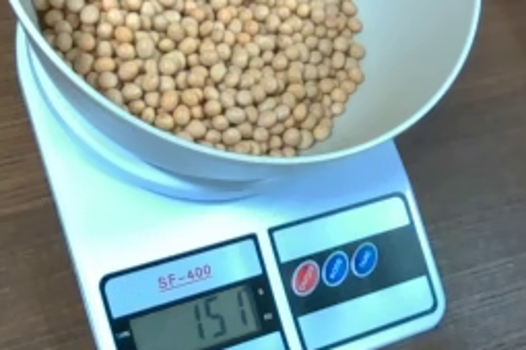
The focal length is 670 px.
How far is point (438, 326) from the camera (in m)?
0.309
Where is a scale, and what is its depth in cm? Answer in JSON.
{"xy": [250, 283], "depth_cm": 27.4}
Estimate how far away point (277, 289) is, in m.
0.277
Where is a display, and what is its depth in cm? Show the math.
Position in the image: (190, 328)
Opposite edges: (137, 344), (255, 305)
Span in the image = √((255 − 137)² + (344 − 305)²) = 124 px
Real span ≈ 5.0 cm
Distance = focal length × real span ÷ span in the image = 670 × 5.0 ÷ 124 = 27.0 cm
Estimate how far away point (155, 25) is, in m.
0.247
